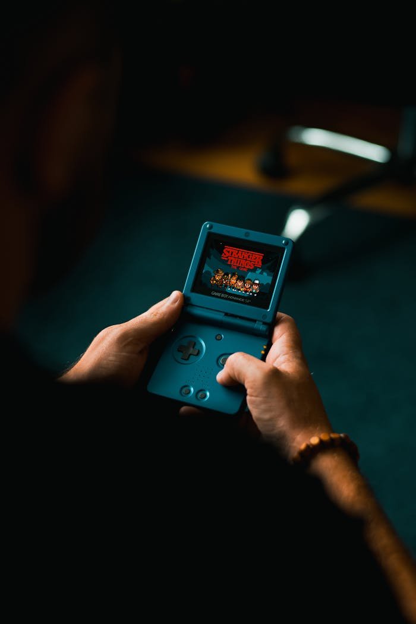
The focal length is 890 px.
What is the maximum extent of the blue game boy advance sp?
around 14.4 centimetres
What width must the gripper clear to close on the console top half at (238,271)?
around 7.6 centimetres
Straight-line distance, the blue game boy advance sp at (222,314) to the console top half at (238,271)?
around 3.7 centimetres
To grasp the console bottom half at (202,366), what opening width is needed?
around 7.7 centimetres
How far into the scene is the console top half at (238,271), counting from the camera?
around 70.6 centimetres
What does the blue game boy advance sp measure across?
around 7.2 centimetres
